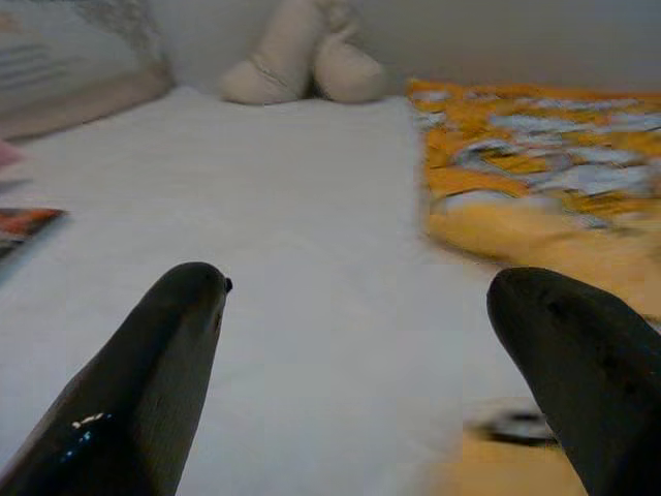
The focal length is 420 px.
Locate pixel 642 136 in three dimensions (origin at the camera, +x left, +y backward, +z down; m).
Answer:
(-0.618, -0.821, -0.214)

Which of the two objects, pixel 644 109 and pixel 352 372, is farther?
pixel 644 109

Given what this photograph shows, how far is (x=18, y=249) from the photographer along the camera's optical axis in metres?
0.46

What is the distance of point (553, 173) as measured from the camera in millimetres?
635

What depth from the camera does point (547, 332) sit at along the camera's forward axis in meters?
0.08

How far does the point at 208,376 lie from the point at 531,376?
0.228 ft

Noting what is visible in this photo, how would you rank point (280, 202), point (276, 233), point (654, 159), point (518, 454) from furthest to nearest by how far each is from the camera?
point (654, 159) > point (280, 202) > point (276, 233) > point (518, 454)

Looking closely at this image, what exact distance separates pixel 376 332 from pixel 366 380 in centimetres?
5.1

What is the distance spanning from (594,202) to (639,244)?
0.19 meters

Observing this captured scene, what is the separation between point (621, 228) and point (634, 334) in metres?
0.42

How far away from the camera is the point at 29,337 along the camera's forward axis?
0.35m

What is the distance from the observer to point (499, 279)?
96 millimetres

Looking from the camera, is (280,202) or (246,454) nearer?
(246,454)

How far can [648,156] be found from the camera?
0.71m

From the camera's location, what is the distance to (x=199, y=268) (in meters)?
0.10

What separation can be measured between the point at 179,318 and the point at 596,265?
1.250 feet

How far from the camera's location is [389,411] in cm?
29.0

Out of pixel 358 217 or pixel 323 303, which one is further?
pixel 358 217

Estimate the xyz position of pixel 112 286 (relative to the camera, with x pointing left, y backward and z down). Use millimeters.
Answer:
(210, -410, 40)

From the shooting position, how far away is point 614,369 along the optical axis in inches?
2.54

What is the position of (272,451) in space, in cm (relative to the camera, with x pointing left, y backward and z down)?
(3.6, -27.3, 13.3)

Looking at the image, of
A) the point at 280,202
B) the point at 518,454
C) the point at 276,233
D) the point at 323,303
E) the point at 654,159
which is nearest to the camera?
the point at 518,454

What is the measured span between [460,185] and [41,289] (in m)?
0.52
